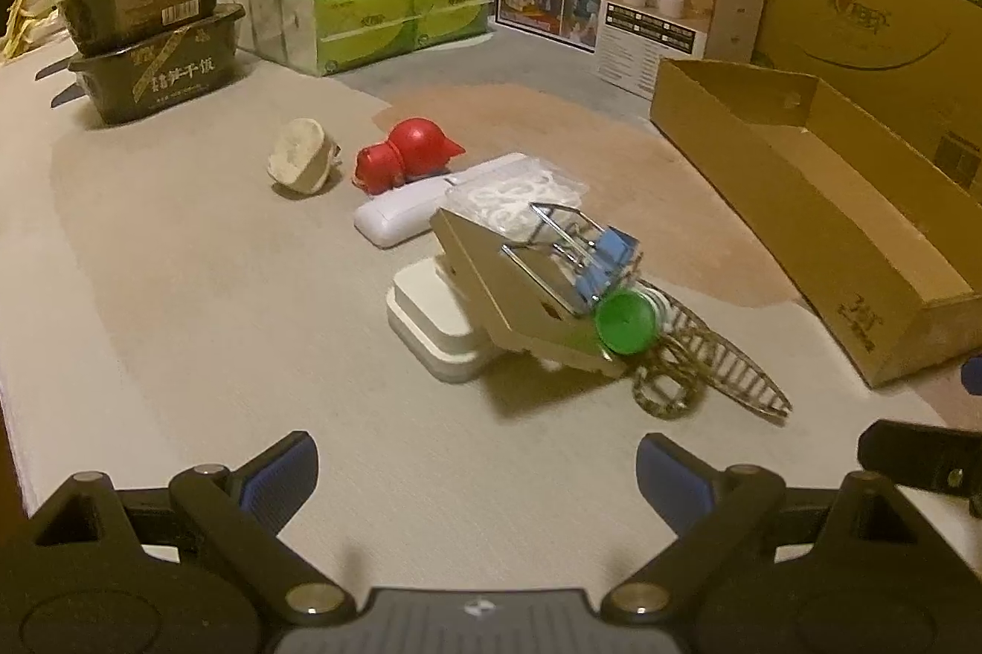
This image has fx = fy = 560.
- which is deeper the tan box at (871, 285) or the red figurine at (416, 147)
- the red figurine
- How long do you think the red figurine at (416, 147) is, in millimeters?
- 67 mm
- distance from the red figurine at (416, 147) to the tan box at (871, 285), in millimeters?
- 295 mm
